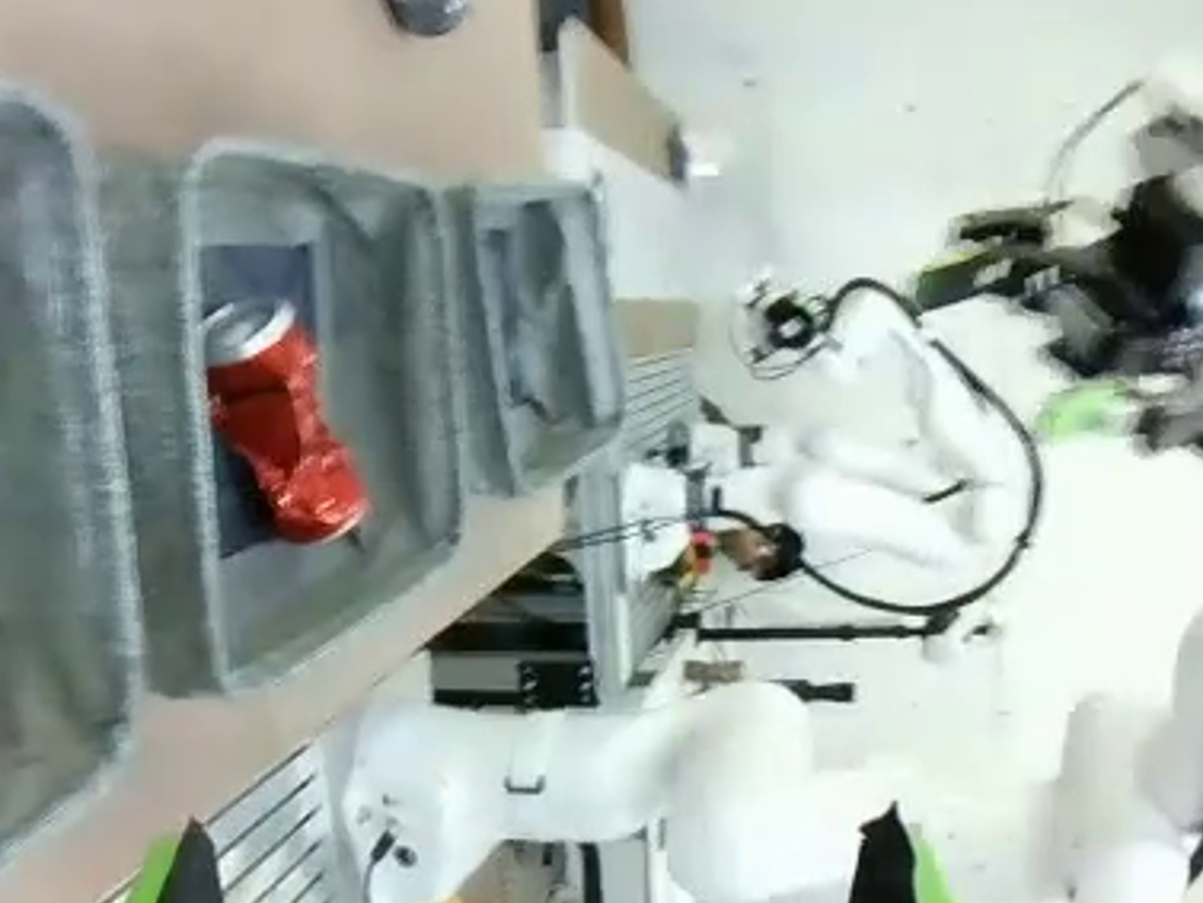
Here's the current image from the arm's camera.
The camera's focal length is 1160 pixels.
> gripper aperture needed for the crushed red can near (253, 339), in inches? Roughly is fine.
about 2 inches
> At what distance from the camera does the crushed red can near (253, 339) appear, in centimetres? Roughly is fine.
about 52 centimetres
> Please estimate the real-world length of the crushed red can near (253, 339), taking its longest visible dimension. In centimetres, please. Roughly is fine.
about 13 centimetres
